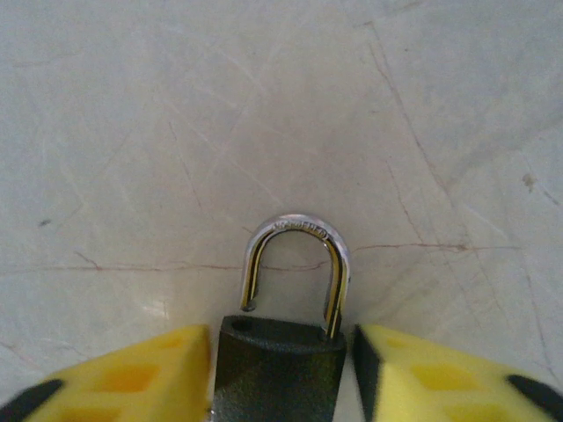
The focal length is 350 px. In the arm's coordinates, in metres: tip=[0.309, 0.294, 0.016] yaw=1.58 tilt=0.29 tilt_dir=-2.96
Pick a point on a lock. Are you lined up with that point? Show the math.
Lock: pixel (277, 364)
Where the gripper would land: (282, 342)
Offset right in the picture ≈ -0.001 m
Offset up in the picture ≈ 0.002 m
Picture right, in the arm's axes = (cos(yaw), sin(yaw)) = (cos(1.58), sin(1.58)) = (-0.009, 1.000)
Picture up, in the arm's axes = (-sin(yaw), cos(yaw)) = (-1.000, -0.009)
Move = offset right × picture right + offset up × picture up = -0.001 × (-0.009, 1.000) + 0.002 × (-1.000, -0.009) = (-0.002, -0.001) m
Target = tip + move = (0.309, 0.294) + (-0.002, -0.001) = (0.307, 0.293) m
Length of the move = √((-0.002)² + (-0.001)²) = 0.002 m
Lined up (within 0.02 m)? 0.002 < 0.02, so yes
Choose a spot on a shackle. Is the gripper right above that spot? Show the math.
Shackle: pixel (297, 227)
Where the gripper would land: (282, 342)
Offset right in the picture ≈ 0.003 m
Offset up in the picture ≈ 0.032 m
Picture right, in the arm's axes = (cos(yaw), sin(yaw)) = (cos(1.58), sin(1.58)) = (-0.009, 1.000)
Picture up, in the arm's axes = (-sin(yaw), cos(yaw)) = (-1.000, -0.009)
Move = offset right × picture right + offset up × picture up = 0.003 × (-0.009, 1.000) + 0.032 × (-1.000, -0.009) = (-0.032, 0.003) m
Target = tip + move = (0.309, 0.294) + (-0.032, 0.003) = (0.277, 0.297) m
Length of the move = √((-0.032)² + 0.003²) = 0.032 m
Lined up (within 0.02 m)? 0.032 ≥ 0.02, so no
